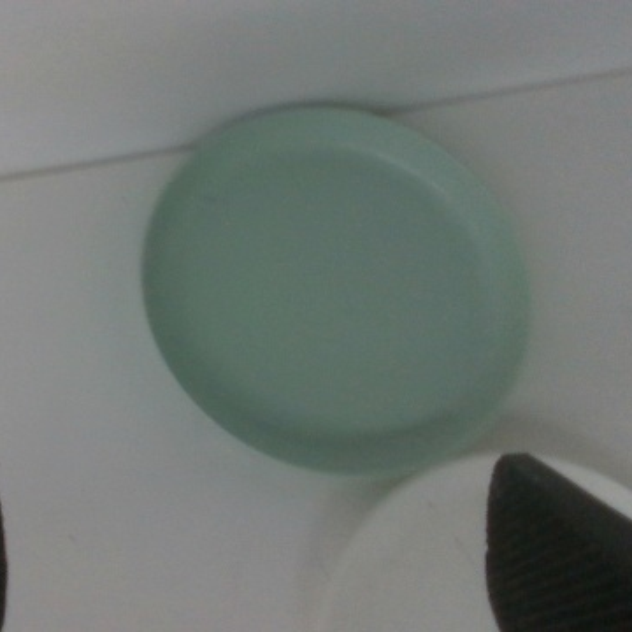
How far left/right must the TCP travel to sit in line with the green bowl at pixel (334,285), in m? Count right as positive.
0.06
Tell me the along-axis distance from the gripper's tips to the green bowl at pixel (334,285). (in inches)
12
